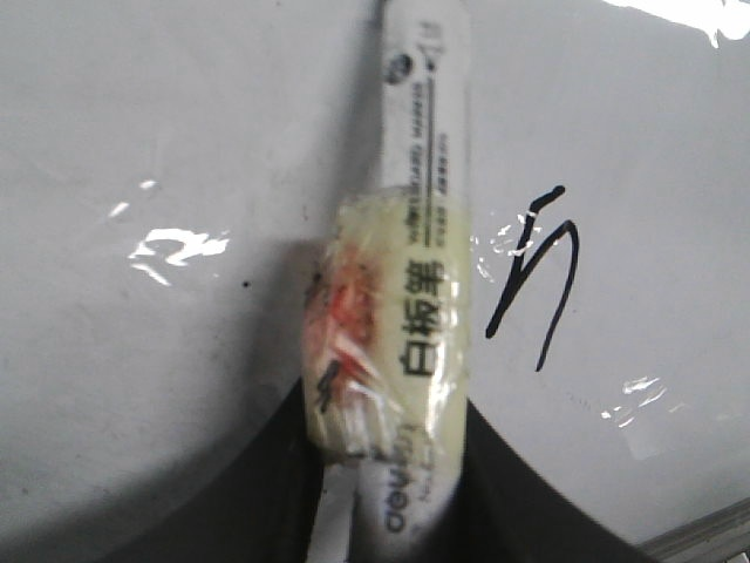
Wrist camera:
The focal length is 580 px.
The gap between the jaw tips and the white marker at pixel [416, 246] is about 5.2 centimetres.
